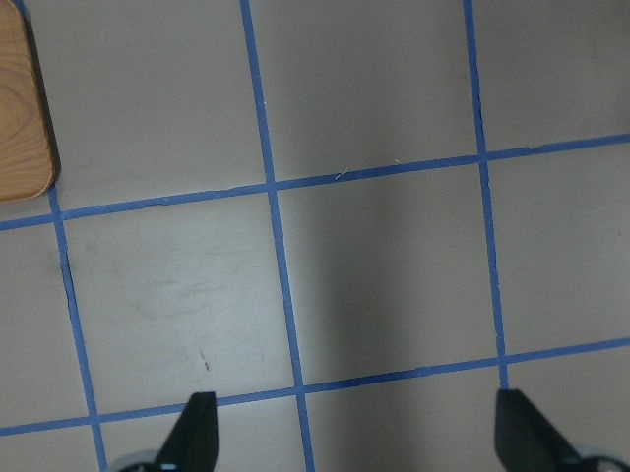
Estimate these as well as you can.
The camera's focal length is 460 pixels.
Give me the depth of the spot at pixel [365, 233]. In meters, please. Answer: The spot at pixel [365, 233] sits about 0.52m away.
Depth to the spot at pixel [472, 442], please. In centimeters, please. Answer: 54cm.
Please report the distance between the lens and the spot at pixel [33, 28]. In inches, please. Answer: Approximately 19in.
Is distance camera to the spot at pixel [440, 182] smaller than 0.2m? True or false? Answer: false
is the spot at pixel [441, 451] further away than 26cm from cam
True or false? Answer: true
